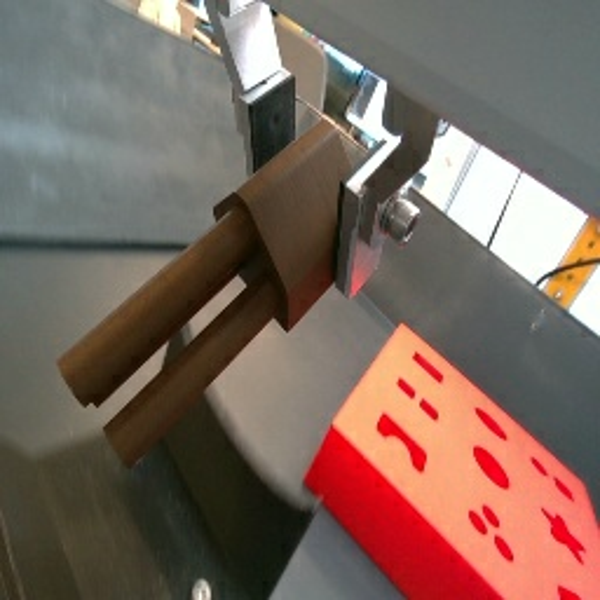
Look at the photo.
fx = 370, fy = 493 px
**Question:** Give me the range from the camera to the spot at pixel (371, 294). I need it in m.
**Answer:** around 0.600m

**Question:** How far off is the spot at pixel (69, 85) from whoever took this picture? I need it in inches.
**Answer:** around 13.7in

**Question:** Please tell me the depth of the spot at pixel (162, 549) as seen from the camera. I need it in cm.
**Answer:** around 19.4cm

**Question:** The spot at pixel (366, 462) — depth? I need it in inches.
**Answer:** around 9.9in

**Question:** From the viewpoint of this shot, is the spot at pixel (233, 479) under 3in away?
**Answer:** no

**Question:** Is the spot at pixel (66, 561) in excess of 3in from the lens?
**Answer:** yes

